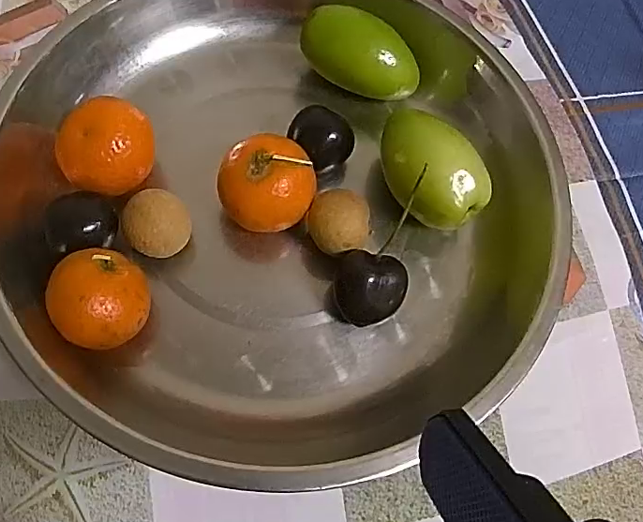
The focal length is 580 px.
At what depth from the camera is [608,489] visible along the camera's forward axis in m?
0.205

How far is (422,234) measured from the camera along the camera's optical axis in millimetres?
238

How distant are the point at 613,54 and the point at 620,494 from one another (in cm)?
24.5

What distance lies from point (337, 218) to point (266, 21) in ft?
0.401

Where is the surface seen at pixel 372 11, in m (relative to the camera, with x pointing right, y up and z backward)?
(0.030, 0.120, -0.263)

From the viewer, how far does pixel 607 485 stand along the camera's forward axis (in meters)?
0.205

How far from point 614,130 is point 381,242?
0.521ft

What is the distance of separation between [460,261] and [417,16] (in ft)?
0.382

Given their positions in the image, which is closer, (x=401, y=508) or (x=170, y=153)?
(x=401, y=508)

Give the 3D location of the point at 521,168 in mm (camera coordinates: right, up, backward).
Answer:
(87, 38, -235)

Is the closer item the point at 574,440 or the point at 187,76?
the point at 574,440

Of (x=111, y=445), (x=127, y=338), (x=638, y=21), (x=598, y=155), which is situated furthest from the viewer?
(x=638, y=21)

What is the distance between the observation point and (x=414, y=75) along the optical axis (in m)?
0.248

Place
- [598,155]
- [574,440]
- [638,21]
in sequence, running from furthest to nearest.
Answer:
[638,21] > [598,155] > [574,440]

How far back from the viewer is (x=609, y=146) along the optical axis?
0.275 m

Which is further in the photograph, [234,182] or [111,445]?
[234,182]

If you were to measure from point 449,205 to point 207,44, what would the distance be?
5.57 inches

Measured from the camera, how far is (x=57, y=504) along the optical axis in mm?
176

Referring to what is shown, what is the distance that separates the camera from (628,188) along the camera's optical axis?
267 millimetres

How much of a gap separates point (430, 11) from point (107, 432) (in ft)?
0.740

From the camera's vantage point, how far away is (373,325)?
221 mm

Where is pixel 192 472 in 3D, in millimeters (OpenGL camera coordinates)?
(-36, -63, -159)

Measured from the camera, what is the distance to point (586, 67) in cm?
29.7
